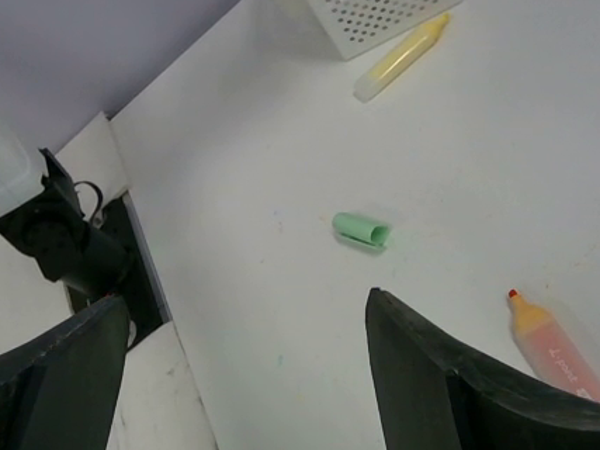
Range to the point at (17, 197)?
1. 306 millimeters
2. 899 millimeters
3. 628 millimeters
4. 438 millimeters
4
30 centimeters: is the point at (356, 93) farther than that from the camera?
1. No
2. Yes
2
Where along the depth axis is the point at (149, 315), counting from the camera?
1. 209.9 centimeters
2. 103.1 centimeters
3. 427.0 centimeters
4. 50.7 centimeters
4
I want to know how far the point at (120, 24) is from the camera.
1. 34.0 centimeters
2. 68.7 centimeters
2
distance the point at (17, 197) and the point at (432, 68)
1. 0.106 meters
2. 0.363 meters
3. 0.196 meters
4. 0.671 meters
2
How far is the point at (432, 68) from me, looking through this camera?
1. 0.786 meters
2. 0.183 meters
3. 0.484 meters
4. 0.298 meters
3
